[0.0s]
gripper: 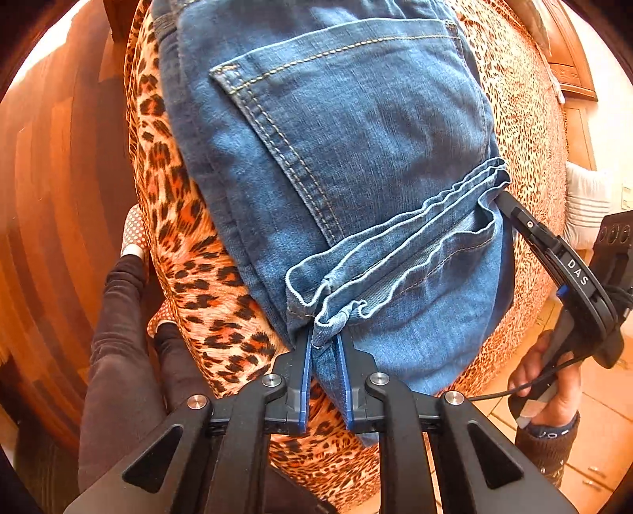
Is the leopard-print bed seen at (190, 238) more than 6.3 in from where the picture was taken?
no
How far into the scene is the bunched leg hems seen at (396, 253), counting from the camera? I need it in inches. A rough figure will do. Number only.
4
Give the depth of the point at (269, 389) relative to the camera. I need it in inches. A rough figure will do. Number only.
3
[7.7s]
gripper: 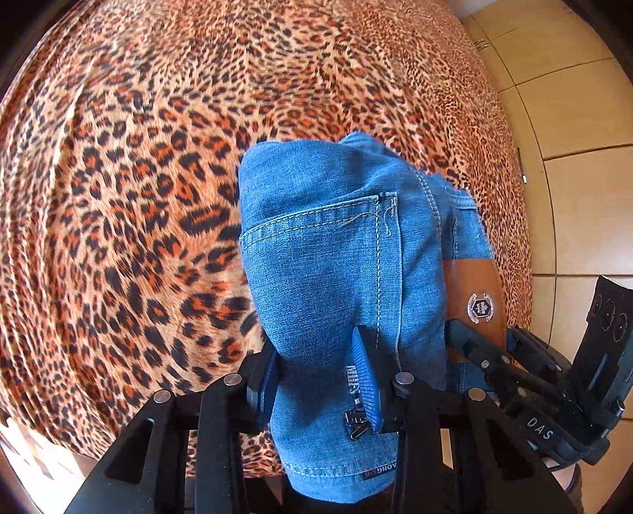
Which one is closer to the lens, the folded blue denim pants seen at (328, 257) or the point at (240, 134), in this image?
folded blue denim pants seen at (328, 257)
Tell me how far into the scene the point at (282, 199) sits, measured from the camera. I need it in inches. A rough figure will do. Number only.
4
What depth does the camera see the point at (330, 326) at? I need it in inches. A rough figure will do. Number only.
4
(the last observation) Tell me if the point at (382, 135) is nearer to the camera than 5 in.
no
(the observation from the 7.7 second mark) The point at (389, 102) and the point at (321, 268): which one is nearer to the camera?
point at (321, 268)
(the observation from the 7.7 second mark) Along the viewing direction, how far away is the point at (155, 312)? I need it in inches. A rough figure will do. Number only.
5
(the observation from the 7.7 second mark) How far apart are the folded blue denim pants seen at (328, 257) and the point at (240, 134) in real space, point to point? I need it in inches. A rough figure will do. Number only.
4
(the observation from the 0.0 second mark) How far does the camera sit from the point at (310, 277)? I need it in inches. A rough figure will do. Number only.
3
